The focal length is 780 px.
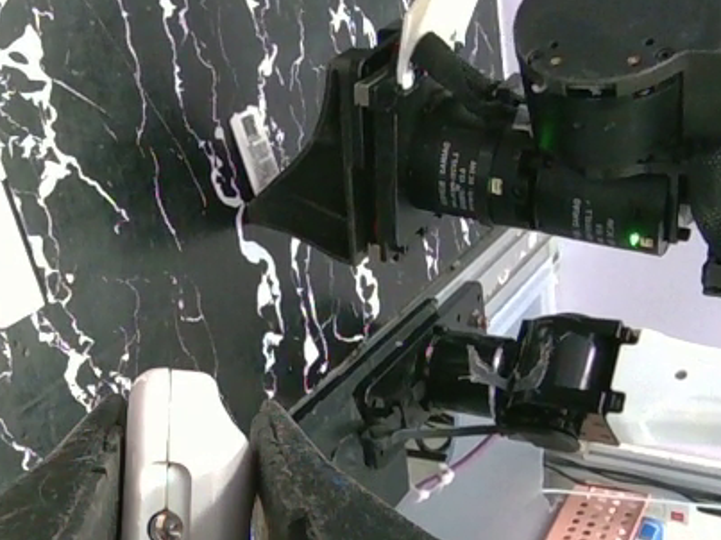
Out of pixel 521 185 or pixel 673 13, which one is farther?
pixel 521 185

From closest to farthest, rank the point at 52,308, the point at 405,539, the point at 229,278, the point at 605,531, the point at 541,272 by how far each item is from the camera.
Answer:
the point at 405,539
the point at 52,308
the point at 229,278
the point at 541,272
the point at 605,531

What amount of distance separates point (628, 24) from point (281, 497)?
213 millimetres

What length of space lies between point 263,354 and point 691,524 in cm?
63.6

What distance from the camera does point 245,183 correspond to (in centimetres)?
43.0

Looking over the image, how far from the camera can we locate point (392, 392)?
1.881 feet

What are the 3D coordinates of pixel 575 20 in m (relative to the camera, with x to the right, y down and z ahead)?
(0.065, -0.078, 0.265)

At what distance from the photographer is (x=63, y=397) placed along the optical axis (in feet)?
1.07

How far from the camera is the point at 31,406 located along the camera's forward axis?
12.23 inches

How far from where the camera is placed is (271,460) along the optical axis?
107 mm

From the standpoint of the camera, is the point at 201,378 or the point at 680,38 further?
the point at 680,38

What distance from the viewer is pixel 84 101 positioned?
0.33m

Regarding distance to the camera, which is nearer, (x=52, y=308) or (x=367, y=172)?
(x=52, y=308)

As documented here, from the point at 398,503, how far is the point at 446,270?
7.49 inches

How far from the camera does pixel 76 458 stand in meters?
0.10

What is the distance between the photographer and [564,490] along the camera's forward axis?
93.5cm

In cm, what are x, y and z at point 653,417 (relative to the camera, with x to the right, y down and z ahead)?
(17.4, 9.0, 50.7)

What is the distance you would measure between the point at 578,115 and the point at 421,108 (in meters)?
0.09

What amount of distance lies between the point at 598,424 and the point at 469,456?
0.664 ft

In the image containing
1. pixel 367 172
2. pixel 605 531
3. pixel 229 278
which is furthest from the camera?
pixel 605 531

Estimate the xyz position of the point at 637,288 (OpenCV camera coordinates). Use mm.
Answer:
(269, 20, 836)

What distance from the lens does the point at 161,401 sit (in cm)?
11.1

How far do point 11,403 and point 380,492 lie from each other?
338mm
